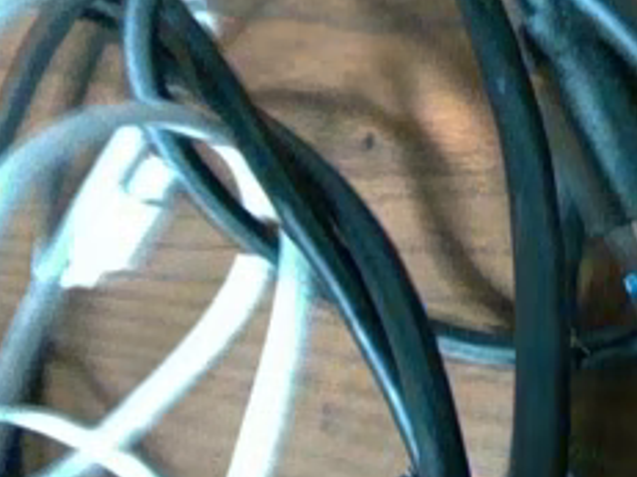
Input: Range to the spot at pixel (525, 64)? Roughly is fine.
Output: 10 centimeters.
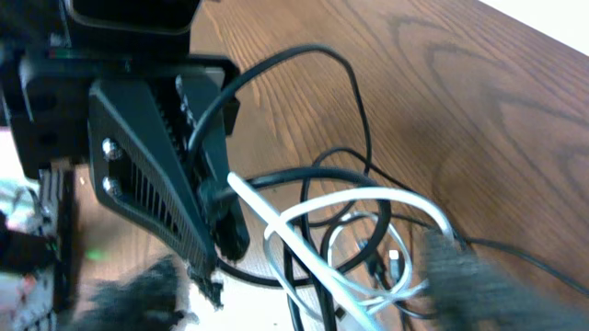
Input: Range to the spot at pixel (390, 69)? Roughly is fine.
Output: 42 centimeters.
